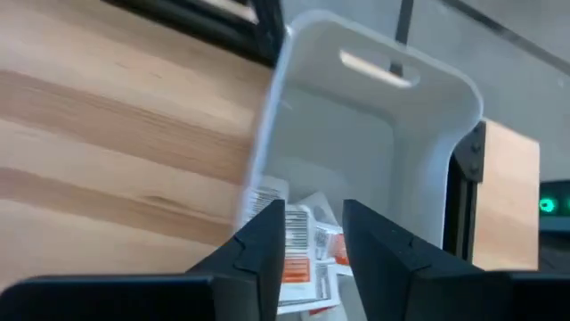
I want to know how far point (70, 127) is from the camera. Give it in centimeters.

The camera is 18.0 centimeters from point (70, 127).

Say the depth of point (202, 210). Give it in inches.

That's 7.8 inches.

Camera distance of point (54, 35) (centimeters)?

The camera is 18.6 centimeters from point (54, 35).

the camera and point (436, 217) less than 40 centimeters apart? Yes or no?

yes

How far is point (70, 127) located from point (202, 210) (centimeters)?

~9.8 centimeters

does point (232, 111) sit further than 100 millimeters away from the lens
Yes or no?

yes

